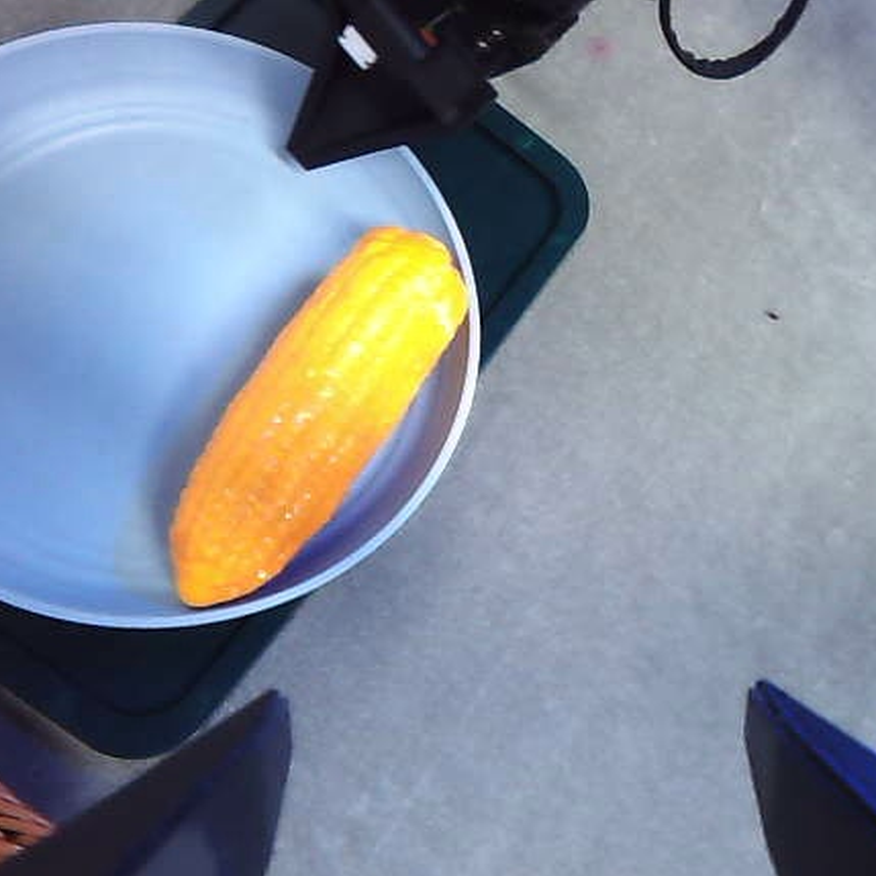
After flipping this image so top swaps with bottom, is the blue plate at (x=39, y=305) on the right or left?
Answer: left
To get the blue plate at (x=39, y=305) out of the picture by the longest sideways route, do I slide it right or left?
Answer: right
